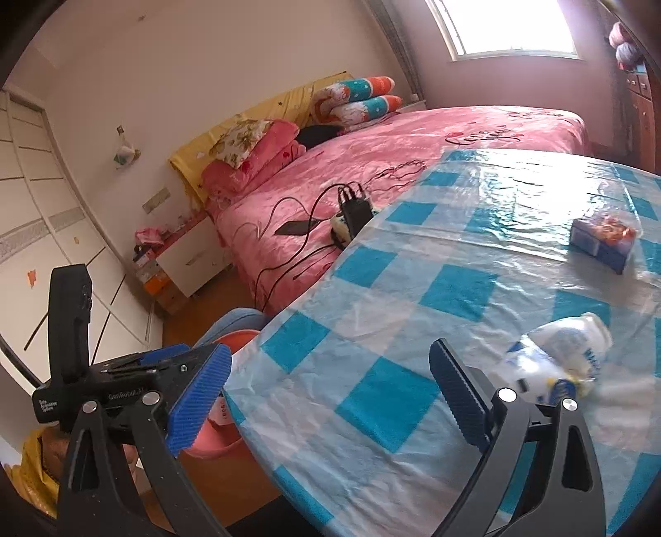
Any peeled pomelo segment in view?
No

Give me the depth of the checked tablecloth at x=413, y=313. Report lengths in centimetres.
20.3 cm

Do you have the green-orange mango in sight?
No

